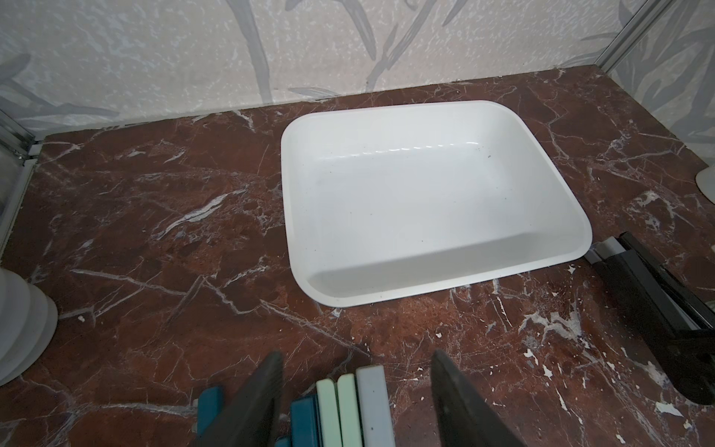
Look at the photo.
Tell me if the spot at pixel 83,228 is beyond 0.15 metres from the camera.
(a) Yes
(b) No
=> (a) Yes
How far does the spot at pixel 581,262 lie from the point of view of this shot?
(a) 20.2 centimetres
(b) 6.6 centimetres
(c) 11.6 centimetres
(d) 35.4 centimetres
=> (d) 35.4 centimetres
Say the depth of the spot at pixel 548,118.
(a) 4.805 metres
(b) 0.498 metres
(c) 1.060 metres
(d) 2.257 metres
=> (b) 0.498 metres
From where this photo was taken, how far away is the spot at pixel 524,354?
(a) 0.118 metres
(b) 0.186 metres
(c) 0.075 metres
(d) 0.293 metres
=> (d) 0.293 metres
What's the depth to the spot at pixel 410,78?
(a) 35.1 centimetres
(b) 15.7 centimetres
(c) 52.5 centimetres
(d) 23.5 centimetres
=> (c) 52.5 centimetres
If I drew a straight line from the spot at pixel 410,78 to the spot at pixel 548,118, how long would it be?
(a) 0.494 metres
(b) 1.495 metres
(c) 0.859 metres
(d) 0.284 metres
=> (d) 0.284 metres
